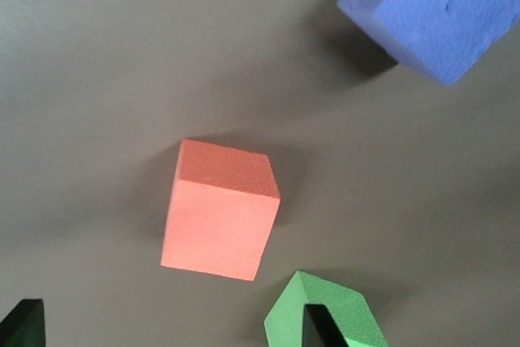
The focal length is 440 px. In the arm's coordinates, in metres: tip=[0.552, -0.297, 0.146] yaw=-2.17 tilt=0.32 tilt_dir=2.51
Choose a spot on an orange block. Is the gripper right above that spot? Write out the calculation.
Orange block: at (221, 209)
Going straight down, the gripper lands at: (184, 201)
Offset right in the image ≈ 0.021 m
Offset up in the image ≈ -0.005 m
Image right, in the arm's axes = (cos(yaw), sin(yaw)) = (cos(-2.17), sin(-2.17)) = (-0.564, -0.826)
Image up, in the arm's axes = (-sin(yaw), cos(yaw)) = (0.826, -0.564)
Move = offset right × image right + offset up × image up = 0.021 × (-0.564, -0.826) + (-0.005) × (0.826, -0.564) = (-0.016, -0.015) m
Target = tip + move = (0.552, -0.297) + (-0.016, -0.015) = (0.536, -0.312) m
Distance to move = √((-0.016)² + (-0.015)²) = 0.022 m
Lined up (within 0.02 m)? 0.022 ≥ 0.02, so no
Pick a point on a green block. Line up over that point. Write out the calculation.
Green block: at (288, 328)
Going straight down, the gripper lands at: (184, 201)
Offset right in the image ≈ 0.072 m
Offset up in the image ≈ -0.124 m
Image right, in the arm's axes = (cos(yaw), sin(yaw)) = (cos(-2.17), sin(-2.17)) = (-0.564, -0.826)
Image up, in the arm's axes = (-sin(yaw), cos(yaw)) = (0.826, -0.564)
Move = offset right × image right + offset up × image up = 0.072 × (-0.564, -0.826) + (-0.124) × (0.826, -0.564) = (-0.143, 0.010) m
Target = tip + move = (0.552, -0.297) + (-0.143, 0.010) = (0.409, -0.287) m
Distance to move = √((-0.143)² + 0.010²) = 0.143 m
Lined up before moving (within 0.02 m)? 0.143 ≥ 0.02, so no
